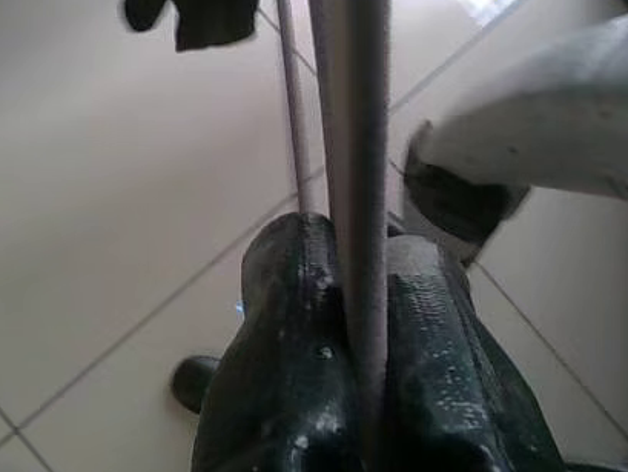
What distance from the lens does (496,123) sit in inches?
15.37

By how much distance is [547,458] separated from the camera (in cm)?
6.3

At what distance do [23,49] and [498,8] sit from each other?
694 millimetres

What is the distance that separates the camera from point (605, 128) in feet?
1.054

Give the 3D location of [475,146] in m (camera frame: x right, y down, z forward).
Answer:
(0.106, -0.059, 0.417)

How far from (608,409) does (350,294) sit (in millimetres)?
979

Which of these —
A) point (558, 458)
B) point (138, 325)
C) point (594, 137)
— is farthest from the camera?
point (138, 325)

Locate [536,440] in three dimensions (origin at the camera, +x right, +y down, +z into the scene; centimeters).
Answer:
(2.2, 2.0, 6.4)

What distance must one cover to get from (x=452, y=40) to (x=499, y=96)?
584mm

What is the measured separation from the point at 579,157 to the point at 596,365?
0.666 meters

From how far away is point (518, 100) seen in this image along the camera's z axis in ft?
1.210

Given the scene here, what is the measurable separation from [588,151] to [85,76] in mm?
675

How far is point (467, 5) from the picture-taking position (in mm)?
935

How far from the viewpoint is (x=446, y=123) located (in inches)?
17.36

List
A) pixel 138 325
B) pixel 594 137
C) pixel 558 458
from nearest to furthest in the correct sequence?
pixel 558 458 → pixel 594 137 → pixel 138 325

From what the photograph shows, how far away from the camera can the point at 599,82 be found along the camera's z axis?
32.1cm

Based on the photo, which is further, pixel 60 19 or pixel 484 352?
pixel 60 19

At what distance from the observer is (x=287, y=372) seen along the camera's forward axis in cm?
6.2

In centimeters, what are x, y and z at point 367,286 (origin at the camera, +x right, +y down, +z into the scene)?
(0.5, 0.5, 6.4)

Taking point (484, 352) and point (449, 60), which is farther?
point (449, 60)

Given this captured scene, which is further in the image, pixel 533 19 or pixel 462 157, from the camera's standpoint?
pixel 533 19

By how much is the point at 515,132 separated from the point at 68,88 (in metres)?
0.634

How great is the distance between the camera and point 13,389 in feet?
2.473
